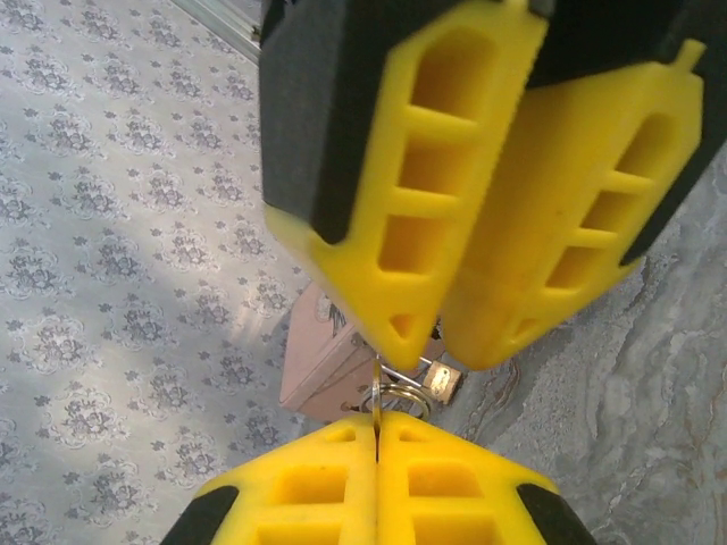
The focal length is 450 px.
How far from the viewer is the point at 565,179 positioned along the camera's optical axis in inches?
2.90

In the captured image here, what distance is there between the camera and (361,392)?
1.390 feet

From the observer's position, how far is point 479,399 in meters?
0.339

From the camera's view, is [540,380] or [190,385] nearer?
[540,380]

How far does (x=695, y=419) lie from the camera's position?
0.213m

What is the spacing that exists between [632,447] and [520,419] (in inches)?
3.01

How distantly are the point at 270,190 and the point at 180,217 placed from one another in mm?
590

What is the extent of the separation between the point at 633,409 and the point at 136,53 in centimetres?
74.9

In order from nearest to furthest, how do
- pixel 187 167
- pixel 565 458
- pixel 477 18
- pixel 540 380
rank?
pixel 477 18, pixel 565 458, pixel 540 380, pixel 187 167

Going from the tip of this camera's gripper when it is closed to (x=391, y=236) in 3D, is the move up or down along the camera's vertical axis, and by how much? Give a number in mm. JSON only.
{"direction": "up", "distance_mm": 41}

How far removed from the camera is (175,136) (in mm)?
643

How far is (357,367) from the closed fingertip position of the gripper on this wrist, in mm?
316

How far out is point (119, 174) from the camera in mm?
586

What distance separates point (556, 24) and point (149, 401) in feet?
1.873

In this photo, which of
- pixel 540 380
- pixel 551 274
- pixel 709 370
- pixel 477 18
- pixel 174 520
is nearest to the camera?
pixel 477 18

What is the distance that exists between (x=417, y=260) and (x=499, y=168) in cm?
3.1

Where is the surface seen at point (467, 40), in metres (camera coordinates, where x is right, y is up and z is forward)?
(0.012, 0.028, 0.053)

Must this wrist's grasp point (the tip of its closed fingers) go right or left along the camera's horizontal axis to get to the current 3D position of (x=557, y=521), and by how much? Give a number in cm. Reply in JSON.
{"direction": "right", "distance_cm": 2.2}

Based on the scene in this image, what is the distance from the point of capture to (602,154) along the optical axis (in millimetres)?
68

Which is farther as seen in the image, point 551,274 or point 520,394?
point 520,394

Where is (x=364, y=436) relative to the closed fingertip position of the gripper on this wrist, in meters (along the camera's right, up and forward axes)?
(-0.002, 0.006, -0.013)

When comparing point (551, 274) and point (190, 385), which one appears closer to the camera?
point (551, 274)

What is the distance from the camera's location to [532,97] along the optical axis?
0.265ft

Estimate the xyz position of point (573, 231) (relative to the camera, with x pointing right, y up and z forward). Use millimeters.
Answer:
(34, 7, 74)

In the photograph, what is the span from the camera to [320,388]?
1.368 ft

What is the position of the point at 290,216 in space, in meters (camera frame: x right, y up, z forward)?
(-0.012, 0.009, 0.068)

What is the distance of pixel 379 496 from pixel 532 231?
0.167 feet
